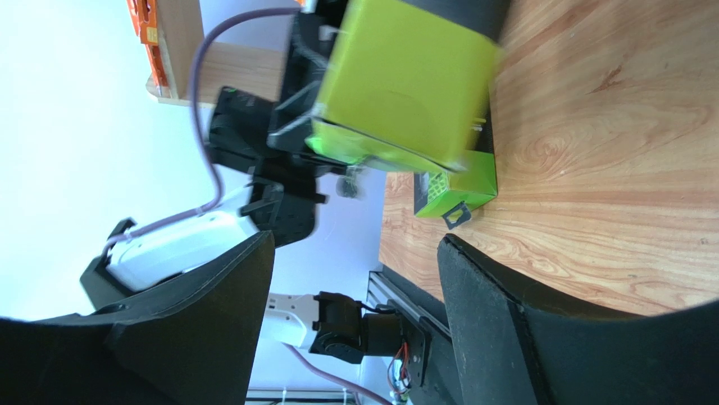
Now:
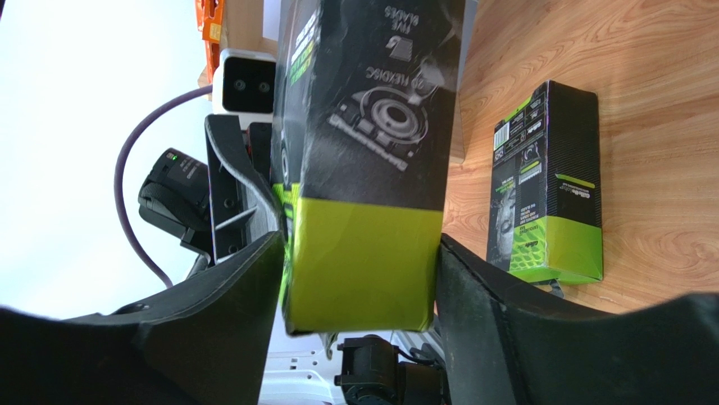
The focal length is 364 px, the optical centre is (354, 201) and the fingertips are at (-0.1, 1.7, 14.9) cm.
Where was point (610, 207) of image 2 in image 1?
[498, 135]
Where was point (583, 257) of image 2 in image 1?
[478, 177]
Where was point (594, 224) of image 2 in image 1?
[487, 151]
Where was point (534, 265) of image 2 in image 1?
[441, 191]
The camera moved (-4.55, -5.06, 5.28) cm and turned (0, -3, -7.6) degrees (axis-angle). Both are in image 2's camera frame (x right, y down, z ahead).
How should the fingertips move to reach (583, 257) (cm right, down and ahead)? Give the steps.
Same point in image 1: (478, 177)
Lens distortion: small
With the camera's turn undone = (478, 177) rotated by (0, 3, 7.6) degrees = (502, 195)
Shift in x = 502 - 583 = -81 px
Pixels from centre = 502 - 354 = 148 px
Depth = (focal length · move right - pixels from centre · move ahead) / shift = (364 · (-4.55) - 148 · 5.28) / (-81) = (-1656.2 - 781.44) / (-81) = -2437.64 / (-81) = 30.1 cm
Right of the camera ≈ 19.1 cm
Down from the camera ≈ 4.7 cm
From the fingertips = (right, down, depth) - fingertips = (19.1, 4.7, 30.1) - (-0.1, 1.7, 14.9) = (19.2, 3.0, 15.2) cm
Between the fingers? no
